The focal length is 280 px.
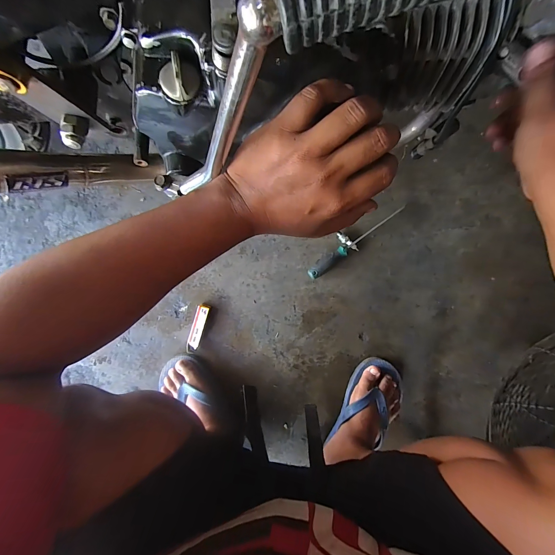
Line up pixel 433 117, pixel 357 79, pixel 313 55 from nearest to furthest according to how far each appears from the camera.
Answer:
1. pixel 313 55
2. pixel 357 79
3. pixel 433 117

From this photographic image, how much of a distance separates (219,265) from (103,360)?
1.040 ft

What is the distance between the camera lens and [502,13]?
0.741ft

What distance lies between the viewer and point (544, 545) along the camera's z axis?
20.2 centimetres

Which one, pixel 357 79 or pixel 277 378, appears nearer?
pixel 357 79

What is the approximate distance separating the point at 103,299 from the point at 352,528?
0.29 metres

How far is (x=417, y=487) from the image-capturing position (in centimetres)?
30.1

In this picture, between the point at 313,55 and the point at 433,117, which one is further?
the point at 433,117

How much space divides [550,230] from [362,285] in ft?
1.11

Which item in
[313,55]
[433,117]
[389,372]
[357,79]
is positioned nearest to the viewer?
[313,55]

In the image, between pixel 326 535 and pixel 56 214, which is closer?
pixel 326 535

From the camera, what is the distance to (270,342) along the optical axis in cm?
58.9

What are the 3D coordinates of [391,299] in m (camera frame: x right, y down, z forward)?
(0.238, 0.045, 0.587)

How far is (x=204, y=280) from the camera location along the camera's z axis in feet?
1.91

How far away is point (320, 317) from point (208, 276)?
0.25 metres

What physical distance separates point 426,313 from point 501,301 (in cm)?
16.0

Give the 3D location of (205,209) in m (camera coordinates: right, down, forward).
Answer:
(-0.057, -0.054, 0.224)

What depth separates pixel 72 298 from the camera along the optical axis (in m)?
0.20

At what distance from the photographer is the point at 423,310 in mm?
586

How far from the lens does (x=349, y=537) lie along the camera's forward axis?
246mm

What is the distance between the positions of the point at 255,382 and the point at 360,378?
8.49 inches

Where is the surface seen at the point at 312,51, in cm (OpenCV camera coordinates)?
(2.6, -16.6, 20.8)

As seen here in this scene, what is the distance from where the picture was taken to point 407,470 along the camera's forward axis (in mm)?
315
